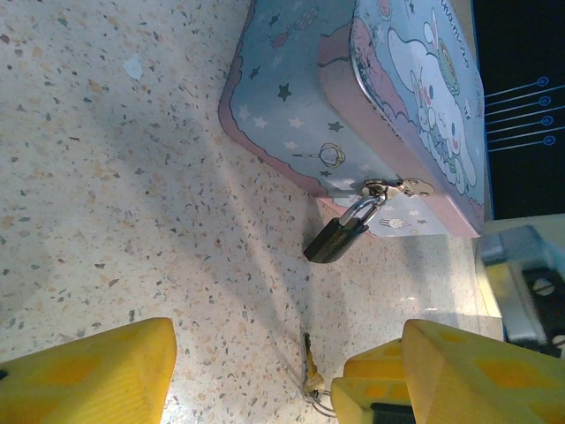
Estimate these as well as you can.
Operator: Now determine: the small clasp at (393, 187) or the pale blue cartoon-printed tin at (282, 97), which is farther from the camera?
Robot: The small clasp
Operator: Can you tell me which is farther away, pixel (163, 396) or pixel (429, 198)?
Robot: Pixel (429, 198)
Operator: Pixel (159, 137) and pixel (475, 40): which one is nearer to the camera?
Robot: Pixel (159, 137)
